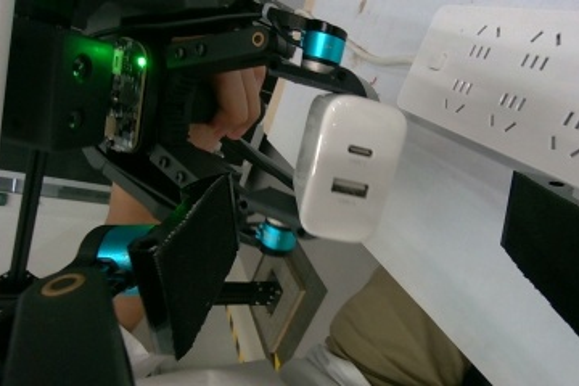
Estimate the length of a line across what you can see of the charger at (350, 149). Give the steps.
Actual span ≈ 4.7 cm
Edges: (328, 239), (363, 99)
Apparent span = √((363 - 328)² + (239 - 99)²) = 144 px
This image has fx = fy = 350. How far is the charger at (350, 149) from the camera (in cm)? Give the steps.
Distance from the camera = focal length × actual span / apparent span = 350 × 4.7 / 144 = 11.4 cm
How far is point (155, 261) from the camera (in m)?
0.061
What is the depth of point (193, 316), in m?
0.073
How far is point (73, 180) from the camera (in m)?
2.111
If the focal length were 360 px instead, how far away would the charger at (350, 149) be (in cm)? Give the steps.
Distance from the camera = focal length × actual span / apparent span = 360 × 4.7 / 144 = 11.8 cm
